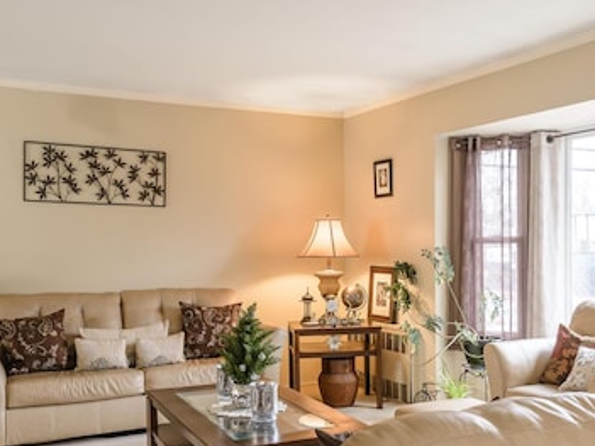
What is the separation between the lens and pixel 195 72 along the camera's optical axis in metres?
5.12

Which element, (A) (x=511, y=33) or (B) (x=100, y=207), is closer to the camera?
(A) (x=511, y=33)

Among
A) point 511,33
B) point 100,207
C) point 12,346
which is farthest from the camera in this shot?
point 100,207

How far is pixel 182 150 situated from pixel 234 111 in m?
0.57

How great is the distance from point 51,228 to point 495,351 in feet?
11.2

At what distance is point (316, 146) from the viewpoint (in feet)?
21.3

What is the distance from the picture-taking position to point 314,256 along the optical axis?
5950mm

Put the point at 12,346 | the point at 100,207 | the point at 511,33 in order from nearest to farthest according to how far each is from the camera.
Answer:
the point at 511,33, the point at 12,346, the point at 100,207

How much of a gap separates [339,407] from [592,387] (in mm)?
2629

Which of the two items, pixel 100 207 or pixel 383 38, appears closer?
pixel 383 38

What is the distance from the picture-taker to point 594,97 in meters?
3.97

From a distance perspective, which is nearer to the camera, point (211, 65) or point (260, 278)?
point (211, 65)

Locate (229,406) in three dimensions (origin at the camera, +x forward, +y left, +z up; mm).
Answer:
(3415, 319, -869)

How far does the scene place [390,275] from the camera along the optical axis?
19.1 feet

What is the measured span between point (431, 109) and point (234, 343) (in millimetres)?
2828

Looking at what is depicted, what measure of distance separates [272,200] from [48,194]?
177cm

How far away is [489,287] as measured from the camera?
5.25 m

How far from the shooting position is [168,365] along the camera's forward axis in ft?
16.3

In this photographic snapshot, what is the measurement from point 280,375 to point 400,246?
1.51 meters

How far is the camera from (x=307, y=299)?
5.93 metres

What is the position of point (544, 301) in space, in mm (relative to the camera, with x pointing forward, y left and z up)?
(4863, -1726, -541)

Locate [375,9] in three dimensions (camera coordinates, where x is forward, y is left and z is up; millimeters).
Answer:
(3719, -401, 1081)

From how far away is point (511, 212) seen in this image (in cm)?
513
